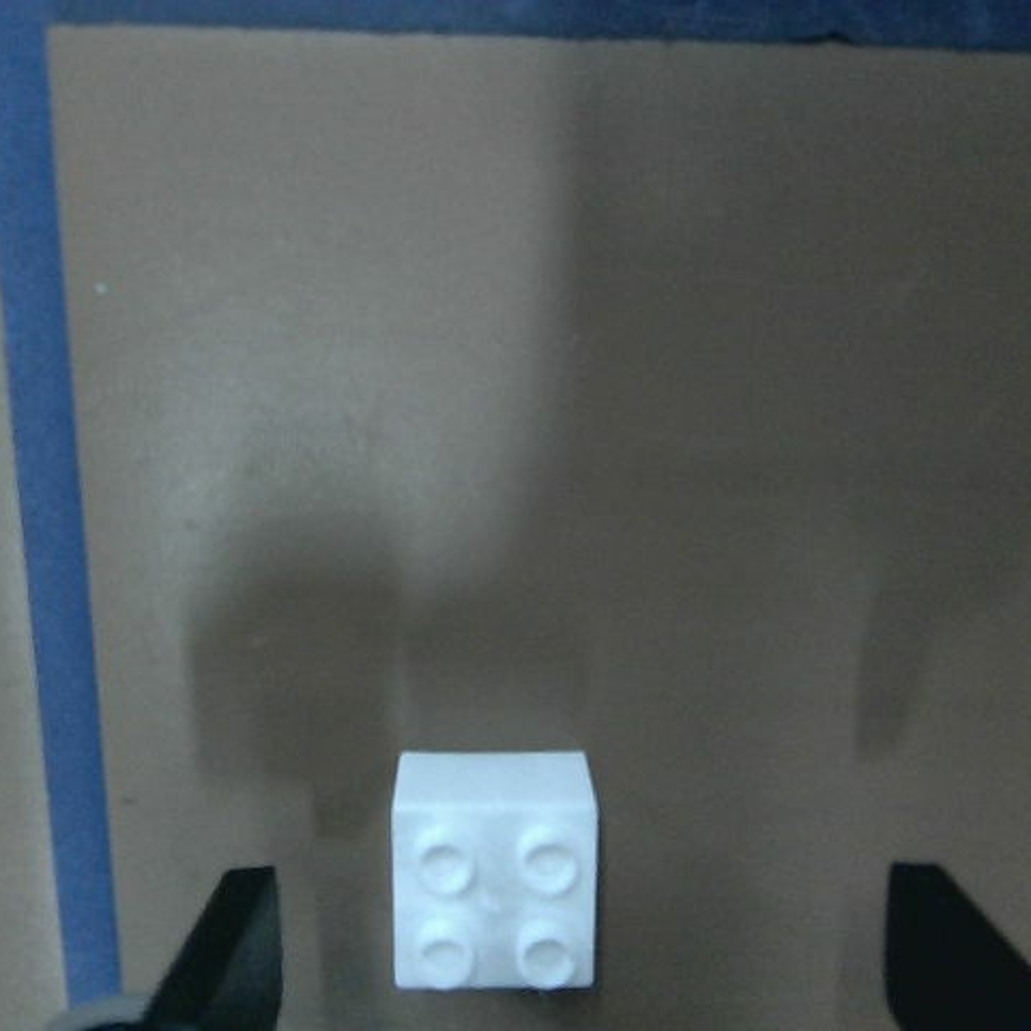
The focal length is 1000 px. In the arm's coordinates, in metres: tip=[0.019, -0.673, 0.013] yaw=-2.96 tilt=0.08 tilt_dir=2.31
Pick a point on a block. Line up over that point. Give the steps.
Block: at (495, 898)
Where the gripper would land: (587, 876)
Gap right in the picture ~ -0.015 m
Gap up in the picture ~ -0.005 m
Picture right, in the arm's axes = (cos(yaw), sin(yaw)) = (cos(-2.96), sin(-2.96)) = (-0.984, -0.181)
Picture up, in the arm's axes = (-sin(yaw), cos(yaw)) = (0.181, -0.984)
Move = gap right * picture right + gap up * picture up = -0.015 * (-0.984, -0.181) + (-0.005) * (0.181, -0.984) = (0.014, 0.008) m
New position = tip + move = (0.019, -0.673) + (0.014, 0.008) = (0.033, -0.665) m
Distance to move = sqrt(0.014**2 + 0.008**2) = 0.016 m
Lined up before moving (within 0.02 m)? 0.016 < 0.02, so yes
